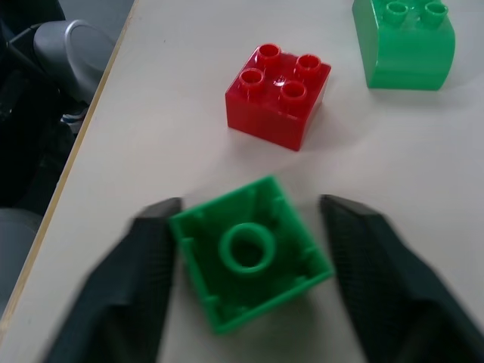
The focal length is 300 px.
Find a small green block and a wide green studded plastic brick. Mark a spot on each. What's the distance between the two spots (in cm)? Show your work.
Small green block: pixel (405, 35), depth: about 11.8 cm
Wide green studded plastic brick: pixel (252, 256), depth: about 8.6 cm
Gap across the image: about 10.2 cm
Depth gap = 11.8 - 8.6 = 3.2 cm
Straight-line distance = sqrt(gap across the image^2 + depth gap^2) = sqrt(10.2^2 + 3.2^2) = 10.7 cm
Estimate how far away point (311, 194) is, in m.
0.11
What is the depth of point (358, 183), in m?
0.11
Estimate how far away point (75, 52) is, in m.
0.32
